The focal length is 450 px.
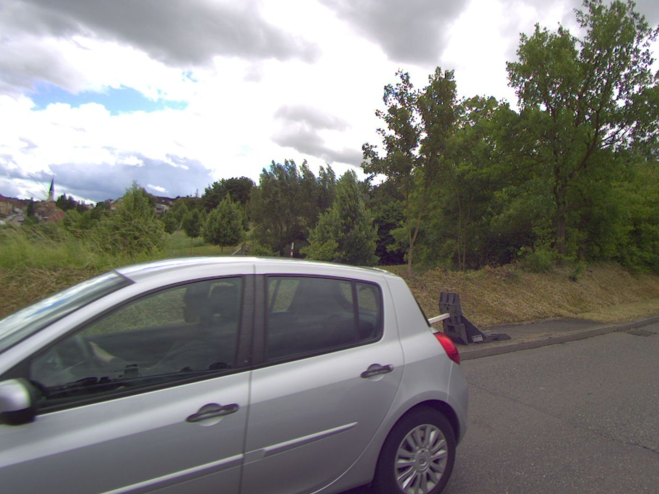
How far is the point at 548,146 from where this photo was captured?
37.9ft

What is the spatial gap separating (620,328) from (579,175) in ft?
25.1

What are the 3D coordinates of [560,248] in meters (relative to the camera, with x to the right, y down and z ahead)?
(7.73, 0.04, 14.35)

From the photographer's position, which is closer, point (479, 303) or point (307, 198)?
point (479, 303)

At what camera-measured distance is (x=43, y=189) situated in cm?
748

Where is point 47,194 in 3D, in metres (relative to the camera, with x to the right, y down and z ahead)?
(-4.50, -0.80, 7.51)

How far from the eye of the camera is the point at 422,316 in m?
3.29

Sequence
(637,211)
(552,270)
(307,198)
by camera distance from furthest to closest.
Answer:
(307,198) > (637,211) > (552,270)

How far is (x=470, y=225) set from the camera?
792 inches

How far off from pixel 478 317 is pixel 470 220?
17.5 m

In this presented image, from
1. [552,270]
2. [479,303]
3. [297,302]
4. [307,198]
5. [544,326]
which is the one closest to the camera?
[297,302]

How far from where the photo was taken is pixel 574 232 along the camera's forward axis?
1495 centimetres

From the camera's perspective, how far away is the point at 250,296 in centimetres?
230

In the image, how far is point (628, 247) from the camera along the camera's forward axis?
16.7 metres

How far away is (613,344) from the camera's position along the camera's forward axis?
7.24 metres

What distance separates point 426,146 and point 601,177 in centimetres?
801

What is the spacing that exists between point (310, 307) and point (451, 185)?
1677 cm

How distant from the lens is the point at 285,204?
63213 millimetres

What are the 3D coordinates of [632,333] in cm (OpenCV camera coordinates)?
(590, 161, 825)

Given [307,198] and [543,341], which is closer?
[543,341]

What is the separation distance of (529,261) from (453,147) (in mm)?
4262

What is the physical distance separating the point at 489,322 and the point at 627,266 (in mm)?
16593
